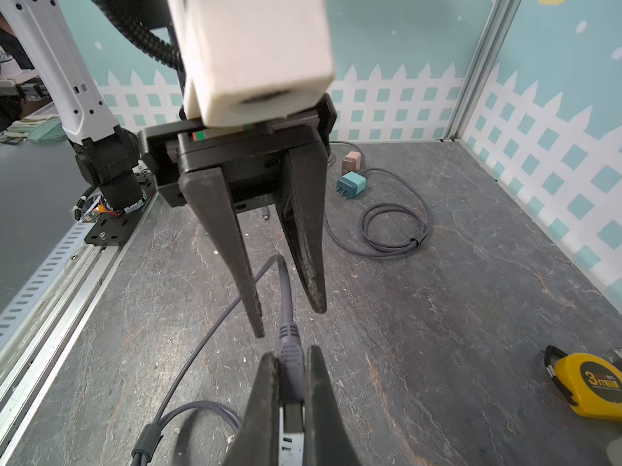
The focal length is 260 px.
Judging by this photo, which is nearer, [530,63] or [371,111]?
[530,63]

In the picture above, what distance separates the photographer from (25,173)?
1.778ft

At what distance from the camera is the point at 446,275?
41.0cm

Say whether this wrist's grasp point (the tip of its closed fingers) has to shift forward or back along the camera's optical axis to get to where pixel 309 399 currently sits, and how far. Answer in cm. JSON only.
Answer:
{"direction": "back", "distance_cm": 2.3}

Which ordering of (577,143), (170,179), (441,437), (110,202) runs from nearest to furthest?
(170,179)
(441,437)
(110,202)
(577,143)

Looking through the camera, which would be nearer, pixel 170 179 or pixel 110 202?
pixel 170 179

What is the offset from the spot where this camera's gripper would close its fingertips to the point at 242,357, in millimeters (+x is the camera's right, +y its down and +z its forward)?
(-75, 91, 216)

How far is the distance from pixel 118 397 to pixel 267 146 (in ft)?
1.06

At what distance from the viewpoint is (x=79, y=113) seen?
331 mm

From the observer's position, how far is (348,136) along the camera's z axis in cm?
75.4

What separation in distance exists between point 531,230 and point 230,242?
21.54 inches

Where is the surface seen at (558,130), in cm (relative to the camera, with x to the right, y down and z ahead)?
(43.1, -16.9, 50.3)

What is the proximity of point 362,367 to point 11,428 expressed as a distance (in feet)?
1.25

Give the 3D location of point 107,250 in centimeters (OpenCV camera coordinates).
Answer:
(-34.5, 2.7, 40.9)

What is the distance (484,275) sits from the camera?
415 millimetres

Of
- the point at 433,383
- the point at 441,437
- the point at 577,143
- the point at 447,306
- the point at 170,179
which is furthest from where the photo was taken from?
the point at 577,143

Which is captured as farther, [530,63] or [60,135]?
[60,135]

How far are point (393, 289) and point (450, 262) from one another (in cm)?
11.0

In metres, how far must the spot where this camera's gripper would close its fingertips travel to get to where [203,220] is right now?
0.07

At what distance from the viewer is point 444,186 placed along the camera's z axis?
1.846 ft

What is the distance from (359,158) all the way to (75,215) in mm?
566

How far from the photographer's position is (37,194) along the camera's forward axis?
19.54 inches

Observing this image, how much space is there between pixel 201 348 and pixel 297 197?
0.27 metres

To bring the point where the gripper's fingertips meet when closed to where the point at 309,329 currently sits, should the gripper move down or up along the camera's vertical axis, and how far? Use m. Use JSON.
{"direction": "down", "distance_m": 0.068}

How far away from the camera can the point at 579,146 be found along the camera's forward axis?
18.54 inches

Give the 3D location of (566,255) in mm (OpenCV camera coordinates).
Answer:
(390, 32, 448)

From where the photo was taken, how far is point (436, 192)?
21.58 inches
